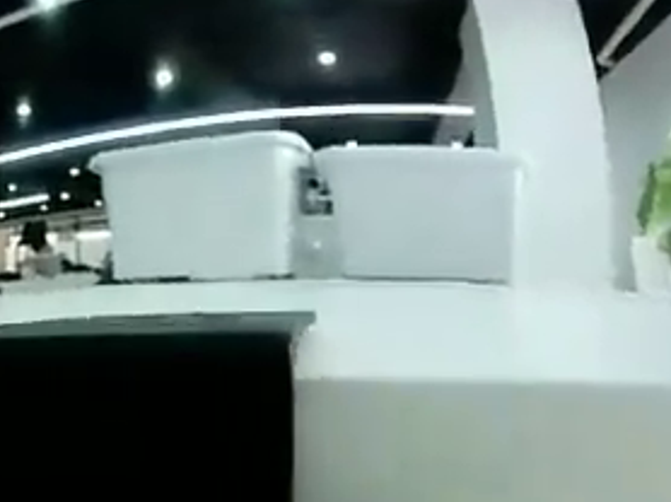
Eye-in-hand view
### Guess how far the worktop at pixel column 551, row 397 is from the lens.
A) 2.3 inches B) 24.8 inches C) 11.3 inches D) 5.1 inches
A)

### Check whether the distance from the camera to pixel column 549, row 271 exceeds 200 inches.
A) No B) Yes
A)

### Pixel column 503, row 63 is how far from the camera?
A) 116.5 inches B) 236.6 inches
A)

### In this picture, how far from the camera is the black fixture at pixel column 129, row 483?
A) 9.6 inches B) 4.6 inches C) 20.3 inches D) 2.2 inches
D)

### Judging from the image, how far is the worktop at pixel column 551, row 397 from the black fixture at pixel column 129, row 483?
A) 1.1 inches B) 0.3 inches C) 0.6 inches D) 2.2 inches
D)

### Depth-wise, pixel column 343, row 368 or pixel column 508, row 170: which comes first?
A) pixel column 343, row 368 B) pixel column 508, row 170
A)

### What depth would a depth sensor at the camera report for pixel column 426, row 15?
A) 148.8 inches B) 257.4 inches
A)

